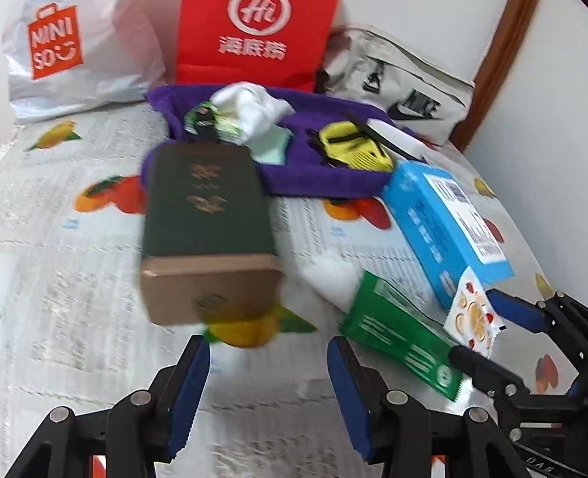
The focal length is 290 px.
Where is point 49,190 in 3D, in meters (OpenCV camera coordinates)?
(-0.241, -0.057, 0.209)

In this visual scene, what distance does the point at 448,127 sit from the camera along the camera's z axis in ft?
1.709

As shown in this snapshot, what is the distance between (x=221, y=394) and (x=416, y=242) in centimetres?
23.4

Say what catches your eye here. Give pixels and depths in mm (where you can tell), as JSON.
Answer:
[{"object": "red paper bag", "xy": [259, 14]}, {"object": "white Miniso bag", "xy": [71, 33]}, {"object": "purple cloth", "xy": [319, 169], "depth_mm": 267}, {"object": "grey Nike bag", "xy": [405, 94], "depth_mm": 449}, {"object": "dark green box", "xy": [205, 220], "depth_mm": 156}, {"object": "white cloth", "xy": [252, 106], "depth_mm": 254}]

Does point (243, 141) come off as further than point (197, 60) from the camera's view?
No

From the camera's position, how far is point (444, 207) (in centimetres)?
25.7

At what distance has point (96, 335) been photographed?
0.482 feet

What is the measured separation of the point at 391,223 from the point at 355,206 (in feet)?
0.149

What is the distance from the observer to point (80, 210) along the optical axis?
0.677 feet

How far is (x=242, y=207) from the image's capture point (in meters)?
0.171

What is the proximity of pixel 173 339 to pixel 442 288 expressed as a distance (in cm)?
23.8

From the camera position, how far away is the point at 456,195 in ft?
0.928

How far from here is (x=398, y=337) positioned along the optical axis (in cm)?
19.1

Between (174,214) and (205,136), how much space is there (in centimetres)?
17.1

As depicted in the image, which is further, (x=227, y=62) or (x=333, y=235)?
(x=227, y=62)

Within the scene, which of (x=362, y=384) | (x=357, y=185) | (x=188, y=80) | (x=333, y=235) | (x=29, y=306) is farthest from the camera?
(x=188, y=80)

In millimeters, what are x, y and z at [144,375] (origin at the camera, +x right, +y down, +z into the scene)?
(-90, 81, 143)

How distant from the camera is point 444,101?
47.8cm
